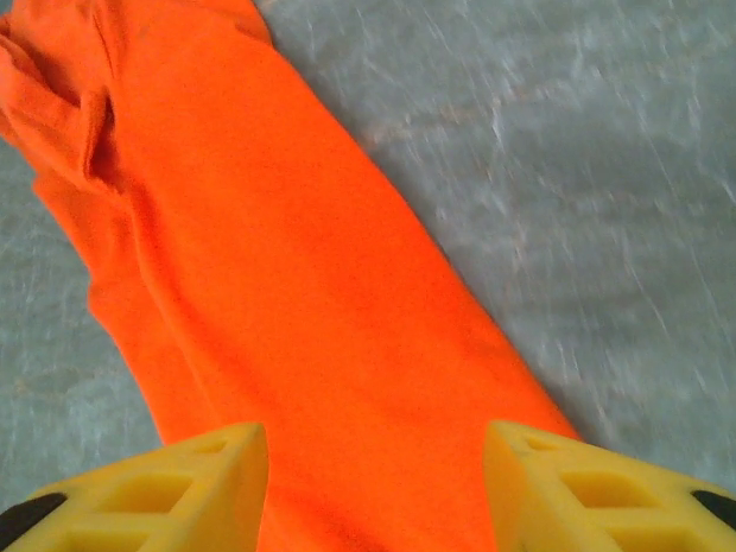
Depth of point (531, 416) from the viewer (meters)? Answer: 0.168 m
Depth of point (569, 349) from the viewer (meters)? Answer: 0.170 m
Depth of point (516, 462) from the viewer (meters)? Answer: 0.074 m
